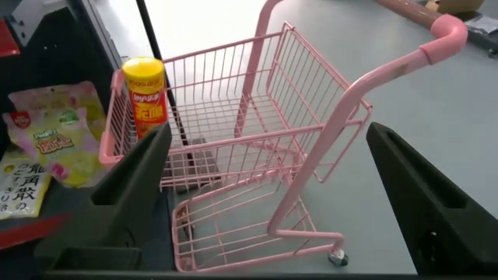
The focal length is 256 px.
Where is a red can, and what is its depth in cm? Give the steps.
Position in the image: (146, 93)
Endpoints: (130, 100), (164, 92)
Span in pixels = √((164 - 130)² + (100 - 92)²) = 35 px
True span ≈ 6.4 cm
Distance from the camera = focal length × true span / span in pixels = 256 × 6.4 / 35 = 46.8 cm
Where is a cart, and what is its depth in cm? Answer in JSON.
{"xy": [366, 85], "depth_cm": 38.2}
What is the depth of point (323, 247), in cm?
96.5
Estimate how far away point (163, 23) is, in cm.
243.7
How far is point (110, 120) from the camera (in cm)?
50.3
